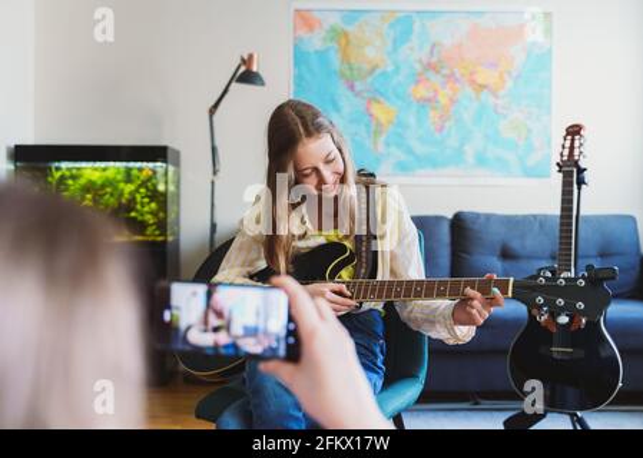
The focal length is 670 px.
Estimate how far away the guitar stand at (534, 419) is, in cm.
237.7
